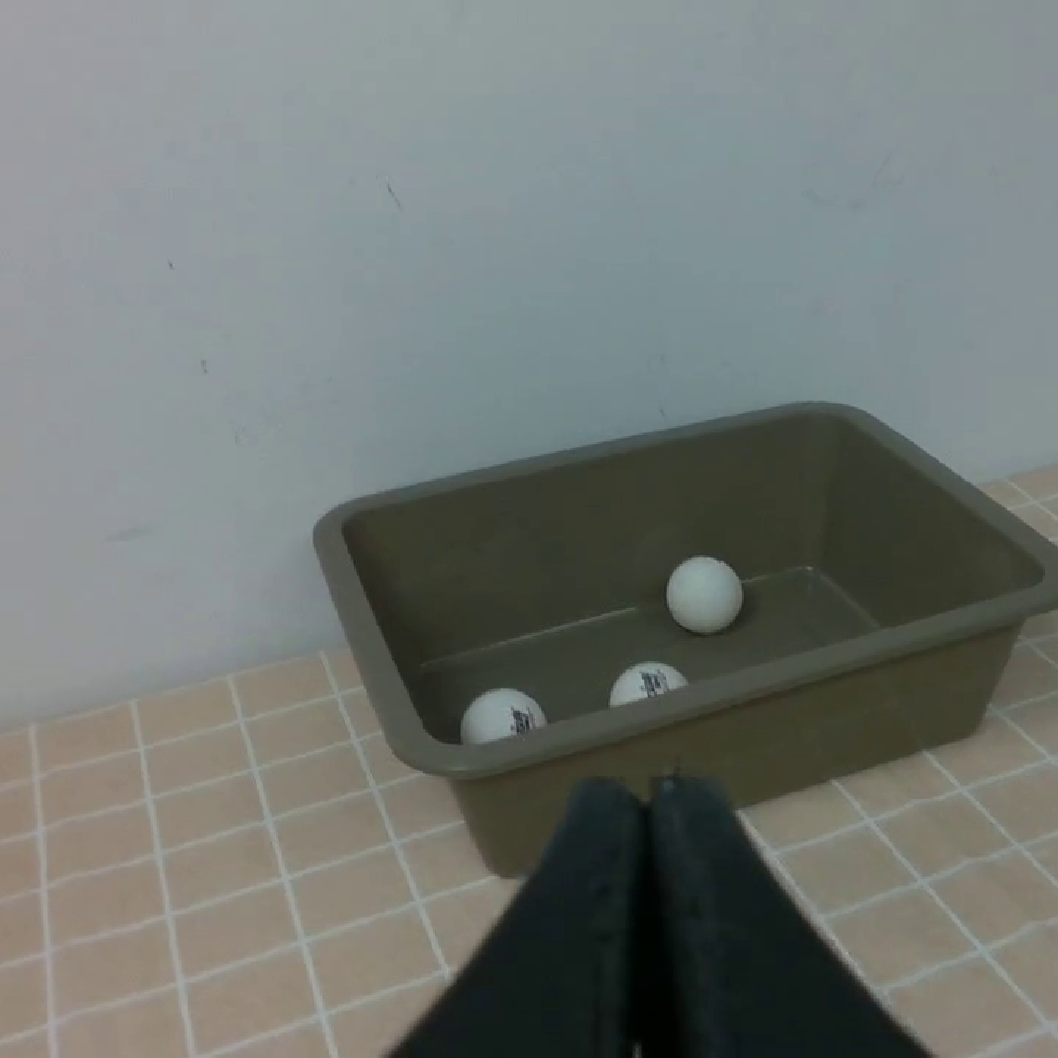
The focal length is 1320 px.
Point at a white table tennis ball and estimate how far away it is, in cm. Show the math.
Position in the image: (706, 585)
Opposite edges: (704, 557), (704, 634)
Apparent size = 634 - 557 = 77 px
Real size ≈ 4.1 cm
Distance from the camera = focal length × real size / apparent size = 1320 × 4.1 / 77 = 70.3 cm
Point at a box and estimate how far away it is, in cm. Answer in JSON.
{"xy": [497, 567], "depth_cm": 69.6}
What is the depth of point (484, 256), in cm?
65.1
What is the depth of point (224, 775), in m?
0.64
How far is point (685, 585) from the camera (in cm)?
70.4
